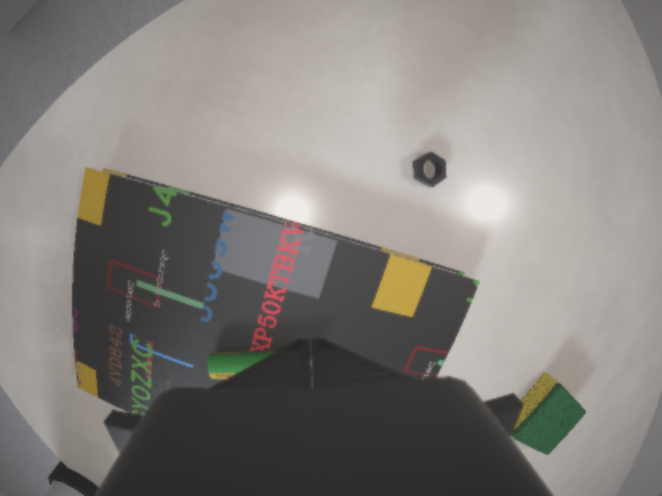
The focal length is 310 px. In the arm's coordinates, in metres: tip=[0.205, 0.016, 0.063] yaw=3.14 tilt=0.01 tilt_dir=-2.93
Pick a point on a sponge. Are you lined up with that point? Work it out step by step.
Sponge: pixel (547, 415)
Where the gripper would land: (308, 302)
Error right in the picture ≈ 0.187 m
Error up in the picture ≈ -0.119 m
Picture right, in the arm's axes = (cos(yaw), sin(yaw)) = (cos(3.14), sin(3.14)) = (-1.000, 0.002)
Picture up, in the arm's axes = (-sin(yaw), cos(yaw)) = (-0.002, -1.000)
Move = error right × picture right + error up × picture up = 0.187 × (-1.000, 0.002) + (-0.119) × (-0.002, -1.000) = (-0.187, 0.119) m
New position = tip + move = (0.205, 0.016) + (-0.187, 0.119) = (0.018, 0.135) m
Distance to move = √((-0.187)² + 0.119²) = 0.222 m
Lined up (within 0.02 m)? 0.222 ≥ 0.02, so no
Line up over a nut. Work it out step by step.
Nut: pixel (437, 165)
Where the gripper would land: (308, 302)
Error right in the picture ≈ 0.071 m
Error up in the picture ≈ 0.066 m
Picture right, in the arm's axes = (cos(yaw), sin(yaw)) = (cos(3.14), sin(3.14)) = (-1.000, 0.002)
Picture up, in the arm's axes = (-sin(yaw), cos(yaw)) = (-0.002, -1.000)
Move = error right × picture right + error up × picture up = 0.071 × (-1.000, 0.002) + 0.066 × (-0.002, -1.000) = (-0.071, -0.066) m
New position = tip + move = (0.205, 0.016) + (-0.071, -0.066) = (0.134, -0.050) m
Distance to move = √((-0.071)² + (-0.066)²) = 0.097 m
Lined up before moving (within 0.02 m)? 0.097 ≥ 0.02, so no
